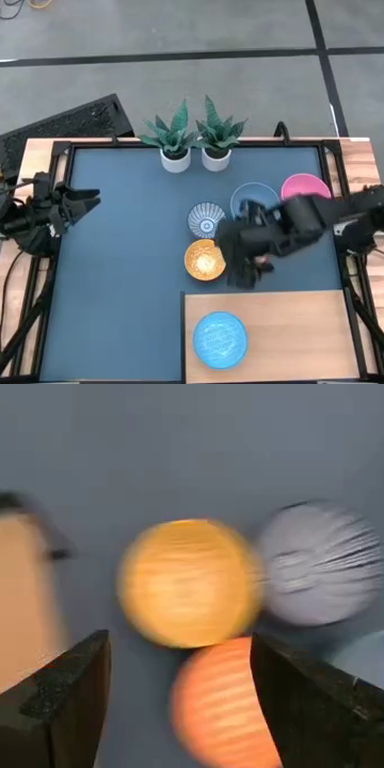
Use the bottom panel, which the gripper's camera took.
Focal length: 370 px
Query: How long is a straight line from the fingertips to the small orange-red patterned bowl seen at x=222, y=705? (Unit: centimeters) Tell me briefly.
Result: Close to 24.8 centimetres.
